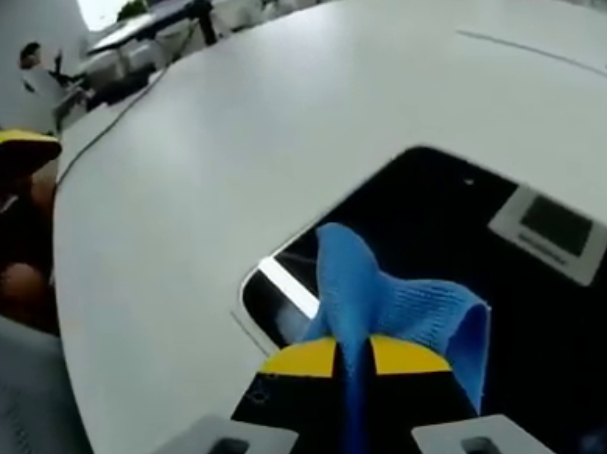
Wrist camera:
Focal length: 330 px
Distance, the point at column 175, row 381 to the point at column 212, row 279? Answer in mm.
Approx. 63 millimeters.
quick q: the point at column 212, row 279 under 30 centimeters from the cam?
Yes.
